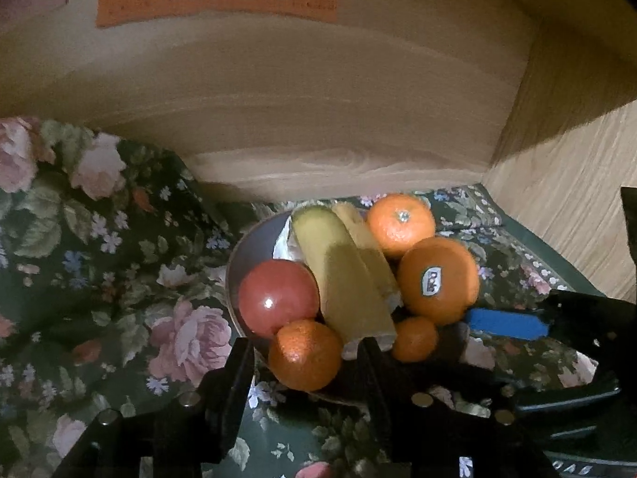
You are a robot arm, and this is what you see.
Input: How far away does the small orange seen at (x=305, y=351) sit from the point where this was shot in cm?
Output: 13.0 centimetres
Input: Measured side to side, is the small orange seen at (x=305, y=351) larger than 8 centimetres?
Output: No
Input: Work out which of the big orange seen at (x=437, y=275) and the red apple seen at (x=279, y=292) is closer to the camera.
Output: The red apple
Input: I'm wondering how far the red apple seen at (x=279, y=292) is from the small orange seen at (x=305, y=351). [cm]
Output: 3.7 centimetres
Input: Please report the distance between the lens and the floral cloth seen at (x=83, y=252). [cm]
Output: 13.8 centimetres
